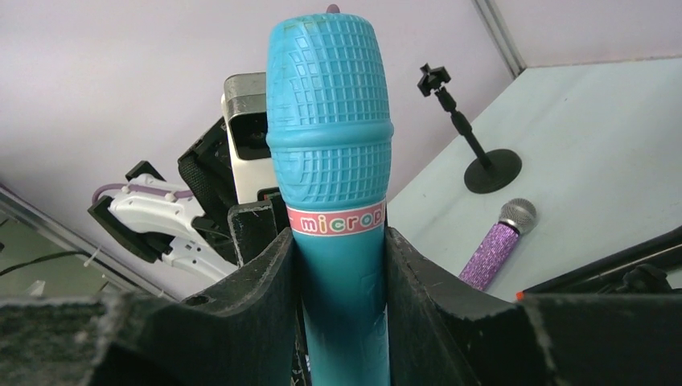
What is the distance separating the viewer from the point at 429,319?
65 millimetres

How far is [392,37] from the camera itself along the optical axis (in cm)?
79.2

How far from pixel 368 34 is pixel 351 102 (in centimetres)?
2.5

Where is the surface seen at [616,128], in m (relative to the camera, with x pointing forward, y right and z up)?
(0.555, 0.442, 0.107)

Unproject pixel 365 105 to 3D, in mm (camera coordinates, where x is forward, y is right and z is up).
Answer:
(110, 7, 28)

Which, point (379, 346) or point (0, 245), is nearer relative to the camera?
point (379, 346)

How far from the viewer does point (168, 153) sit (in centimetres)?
70.8

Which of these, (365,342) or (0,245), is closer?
(365,342)

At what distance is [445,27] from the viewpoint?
2.713ft

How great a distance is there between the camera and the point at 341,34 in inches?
4.19

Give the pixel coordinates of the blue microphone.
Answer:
(330, 137)

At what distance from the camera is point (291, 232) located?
0.436ft

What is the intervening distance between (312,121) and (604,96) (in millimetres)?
724

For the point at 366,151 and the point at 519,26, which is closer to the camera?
the point at 366,151

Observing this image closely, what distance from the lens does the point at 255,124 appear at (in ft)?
0.52

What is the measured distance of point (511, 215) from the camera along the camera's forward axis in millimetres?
511

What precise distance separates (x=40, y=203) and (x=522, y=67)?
3.716 ft

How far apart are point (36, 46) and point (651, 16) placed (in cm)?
105.5
